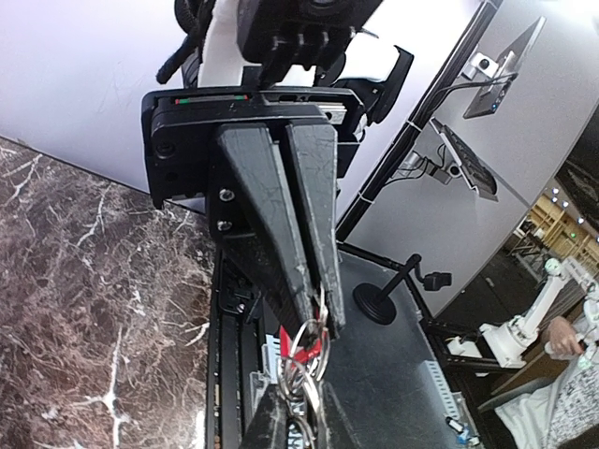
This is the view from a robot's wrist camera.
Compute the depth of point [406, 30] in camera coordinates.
Roughly 53.1 centimeters from the viewpoint.
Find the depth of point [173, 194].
It's roughly 14.4 centimeters from the lens.
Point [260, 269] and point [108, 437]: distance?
Just about 28.0 centimeters.
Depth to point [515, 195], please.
Estimated at 105.0 centimeters.
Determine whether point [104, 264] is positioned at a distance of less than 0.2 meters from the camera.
nope
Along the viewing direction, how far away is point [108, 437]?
23.7 centimeters or so.
